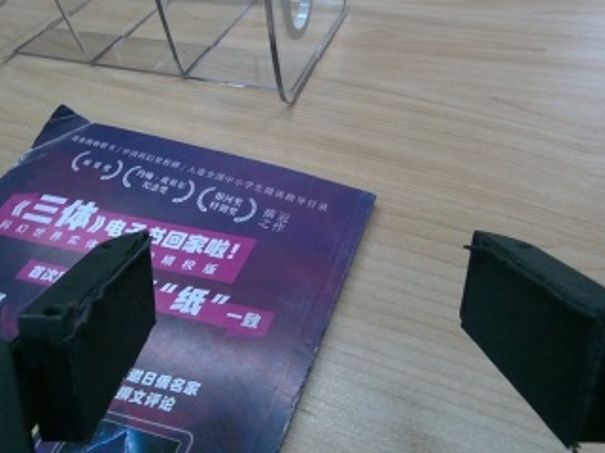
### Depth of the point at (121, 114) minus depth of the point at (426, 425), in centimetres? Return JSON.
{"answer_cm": 11.4}

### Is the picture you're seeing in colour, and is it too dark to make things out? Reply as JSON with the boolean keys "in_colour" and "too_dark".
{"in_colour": true, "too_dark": false}

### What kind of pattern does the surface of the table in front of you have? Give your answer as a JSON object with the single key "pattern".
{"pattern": "wood grain"}

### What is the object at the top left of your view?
A clear plastic rack with dividers

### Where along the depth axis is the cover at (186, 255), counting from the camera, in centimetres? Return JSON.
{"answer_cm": 17.1}

